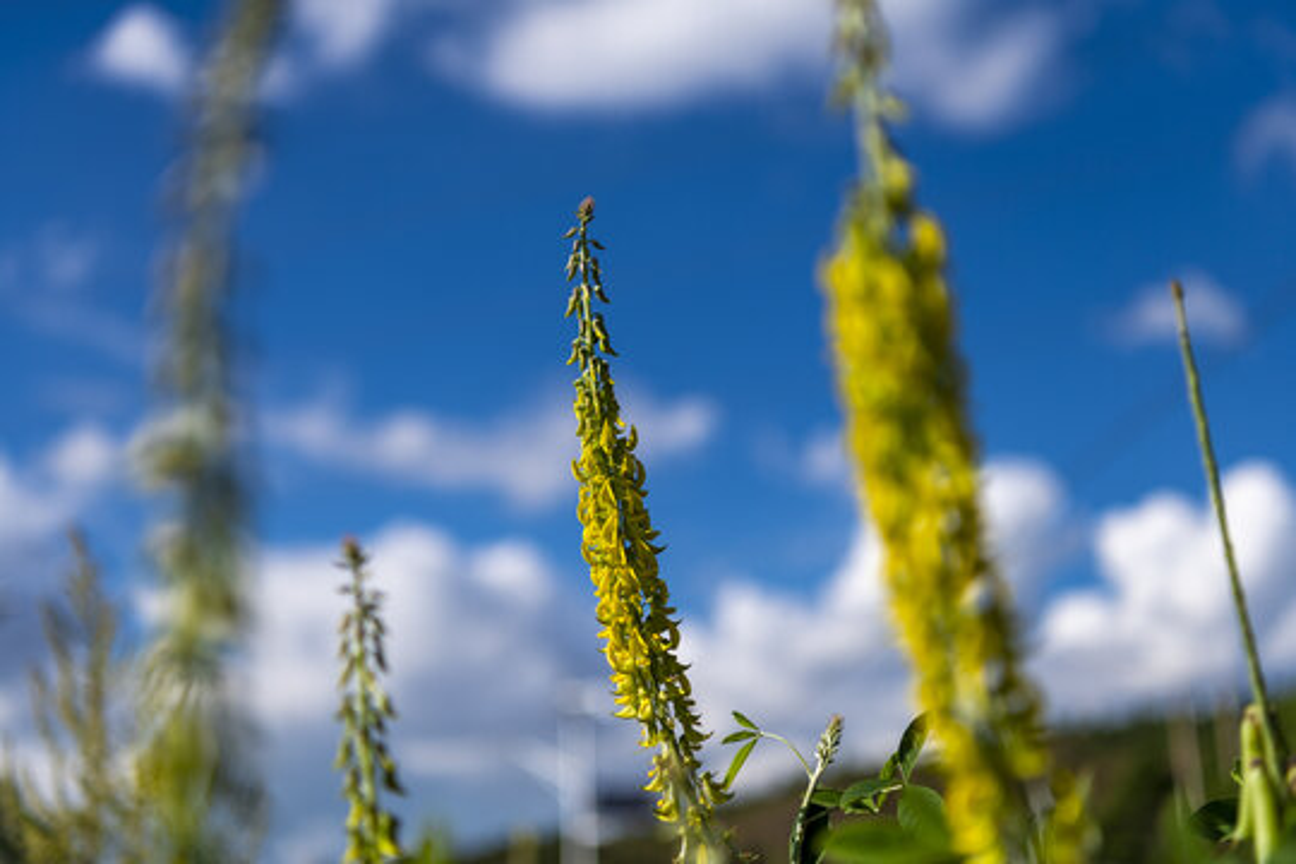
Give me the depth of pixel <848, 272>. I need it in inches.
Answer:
24.0 inches
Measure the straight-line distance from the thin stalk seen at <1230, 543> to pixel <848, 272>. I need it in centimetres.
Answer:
17.6 centimetres
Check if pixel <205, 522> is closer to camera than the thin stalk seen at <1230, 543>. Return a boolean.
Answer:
True
